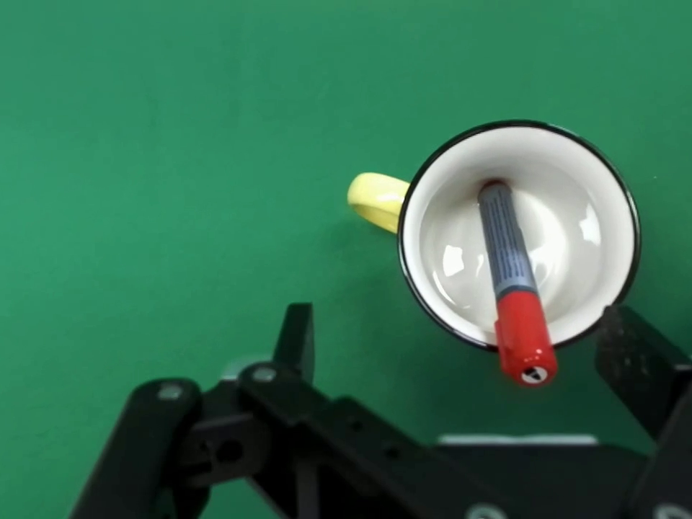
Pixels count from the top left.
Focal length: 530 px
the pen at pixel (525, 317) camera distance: 7.7 inches
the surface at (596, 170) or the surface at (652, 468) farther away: the surface at (596, 170)
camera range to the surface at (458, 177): 9.7 inches
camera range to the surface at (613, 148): 11.3 inches
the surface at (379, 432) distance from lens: 3.5 inches
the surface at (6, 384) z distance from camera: 13.3 inches
